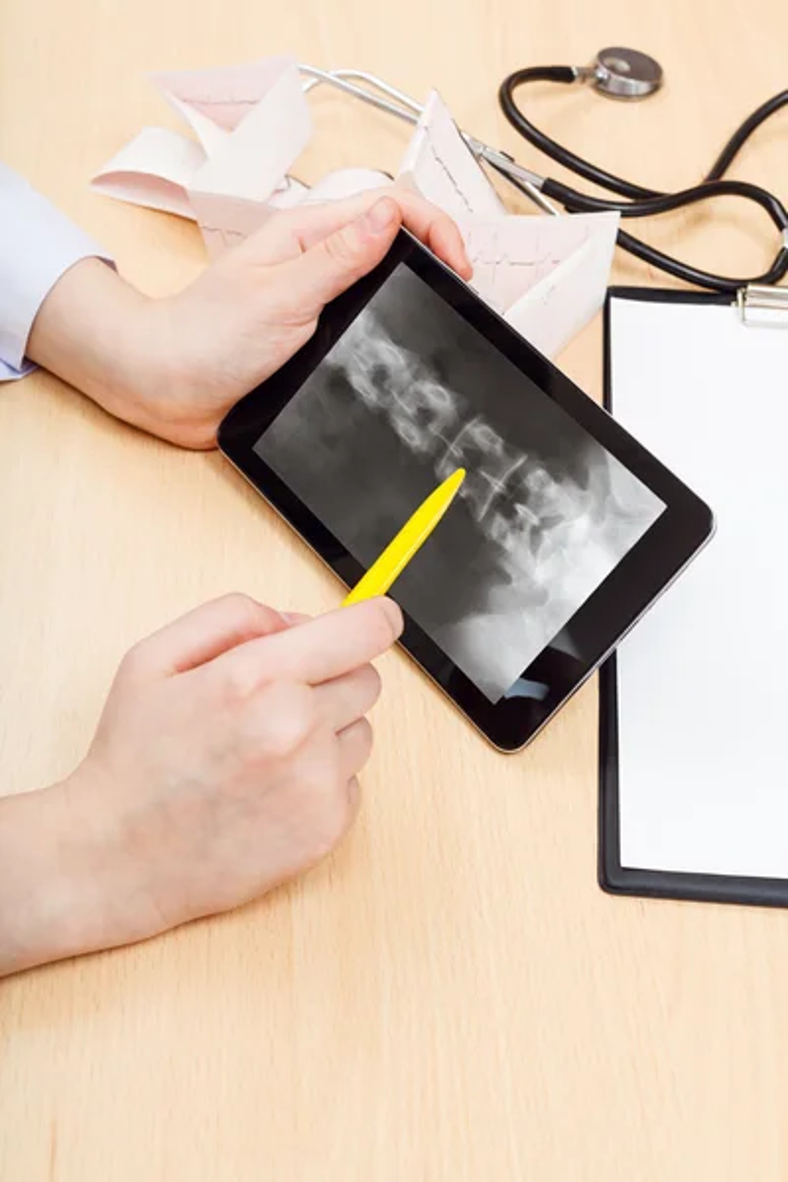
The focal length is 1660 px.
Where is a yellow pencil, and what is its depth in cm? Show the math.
Location: (406, 542)
Opposite edges: (347, 605), (463, 469)
Size in pixels = √((463 − 347)² + (605 − 469)²) = 179 px
Real size ≈ 7.6 cm
Distance from the camera = focal length × real size / size in pixels = 1660 × 7.6 / 179 = 70.5 cm
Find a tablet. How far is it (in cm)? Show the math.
Location: (511, 511)
Opposite edges: (318, 326), (613, 645)
Size in pixels = √((613 − 318)² + (645 − 326)²) = 434 px
Real size ≈ 19.7 cm
Distance from the camera = focal length × real size / size in pixels = 1660 × 19.7 / 434 = 75.4 cm
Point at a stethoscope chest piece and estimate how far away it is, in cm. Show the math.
Location: (625, 73)
Opposite edges: (584, 71), (660, 77)
Size in pixels = √((660 − 584)² + (77 − 71)²) = 76 px
Real size ≈ 4.4 cm
Distance from the camera = focal length × real size / size in pixels = 1660 × 4.4 / 76 = 96.1 cm
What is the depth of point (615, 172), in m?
0.921
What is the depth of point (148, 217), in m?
0.898
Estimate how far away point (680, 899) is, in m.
0.710
